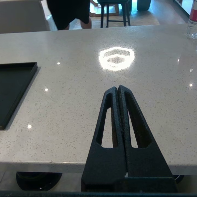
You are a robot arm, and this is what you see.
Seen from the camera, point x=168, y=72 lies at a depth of 47 cm.
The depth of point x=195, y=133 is 32 cm.
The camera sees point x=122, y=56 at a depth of 55 cm.
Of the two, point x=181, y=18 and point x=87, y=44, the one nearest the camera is point x=87, y=44.
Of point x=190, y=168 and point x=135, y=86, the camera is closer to point x=190, y=168.
